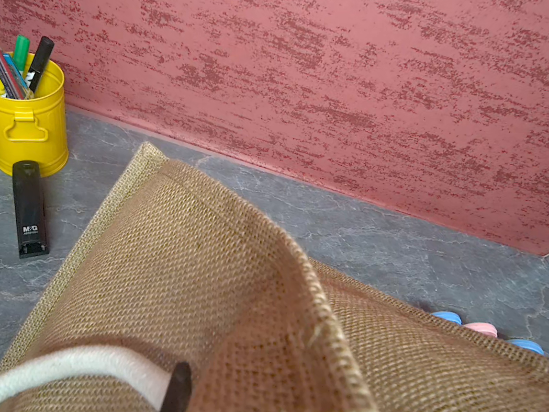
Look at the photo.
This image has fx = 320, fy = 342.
The spot at column 296, row 91 — depth? (in metres) Just the number.
0.500
Tell me the distance from the camera to the spot at column 149, row 31. (in metres) Just the number.
0.424
In this picture, how far from the camera is the spot at column 447, row 271? (in metres) Just the number.
0.601
